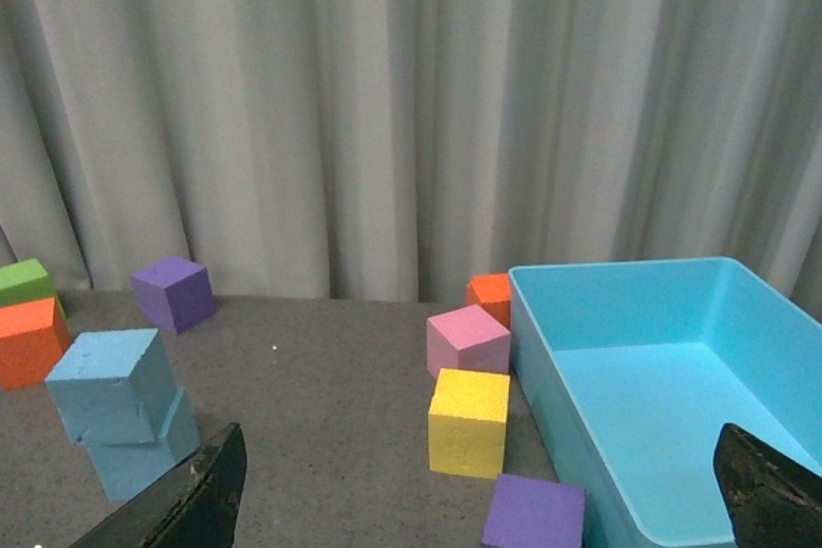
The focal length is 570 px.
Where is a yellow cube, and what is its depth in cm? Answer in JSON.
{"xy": [467, 417], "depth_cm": 41.7}
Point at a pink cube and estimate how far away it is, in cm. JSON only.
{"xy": [467, 340], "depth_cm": 50.9}
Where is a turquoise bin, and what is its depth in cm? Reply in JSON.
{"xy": [640, 357], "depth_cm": 58.6}
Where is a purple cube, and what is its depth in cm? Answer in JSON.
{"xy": [533, 527], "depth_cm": 34.0}
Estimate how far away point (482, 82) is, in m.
0.591
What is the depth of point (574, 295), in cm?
57.1
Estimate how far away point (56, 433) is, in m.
0.499
